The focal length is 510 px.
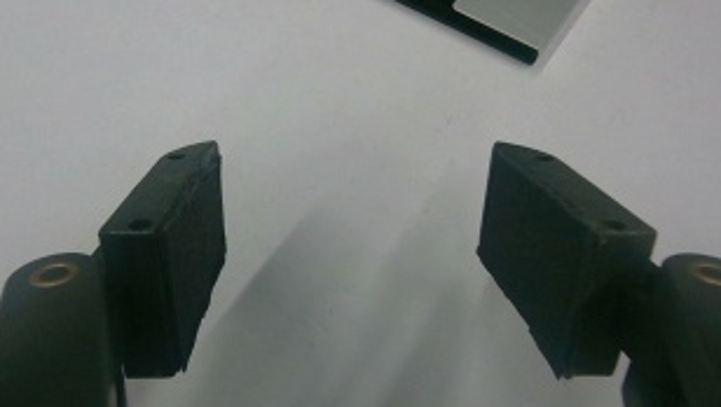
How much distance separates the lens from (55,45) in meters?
0.15

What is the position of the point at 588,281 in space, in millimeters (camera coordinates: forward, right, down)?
(75, 33, 11)

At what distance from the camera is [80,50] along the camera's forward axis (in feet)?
0.48

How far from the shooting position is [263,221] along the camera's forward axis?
0.12m

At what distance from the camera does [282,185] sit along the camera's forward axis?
0.13 meters

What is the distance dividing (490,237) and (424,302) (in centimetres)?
2.4

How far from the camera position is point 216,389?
0.10m

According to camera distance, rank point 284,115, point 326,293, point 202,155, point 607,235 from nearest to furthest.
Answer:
point 607,235 < point 202,155 < point 326,293 < point 284,115

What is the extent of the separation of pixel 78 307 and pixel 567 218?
0.229 ft

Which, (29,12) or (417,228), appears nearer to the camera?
(417,228)

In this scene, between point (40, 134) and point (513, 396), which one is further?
point (40, 134)

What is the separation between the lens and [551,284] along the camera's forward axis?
8.3 cm

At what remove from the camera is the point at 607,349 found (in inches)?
3.13

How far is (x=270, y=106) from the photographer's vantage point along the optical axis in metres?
0.14

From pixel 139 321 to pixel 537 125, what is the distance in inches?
4.44

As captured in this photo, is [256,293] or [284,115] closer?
[256,293]

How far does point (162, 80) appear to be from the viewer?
5.64 inches

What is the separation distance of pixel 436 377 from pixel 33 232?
10.1 centimetres

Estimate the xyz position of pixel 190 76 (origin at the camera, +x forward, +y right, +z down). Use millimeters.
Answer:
(145, -50, -37)

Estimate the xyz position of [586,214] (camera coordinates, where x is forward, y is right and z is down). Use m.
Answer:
(0.077, 0.033, 0.002)

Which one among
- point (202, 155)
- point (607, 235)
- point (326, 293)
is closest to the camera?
point (607, 235)

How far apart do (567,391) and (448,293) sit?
0.03 m
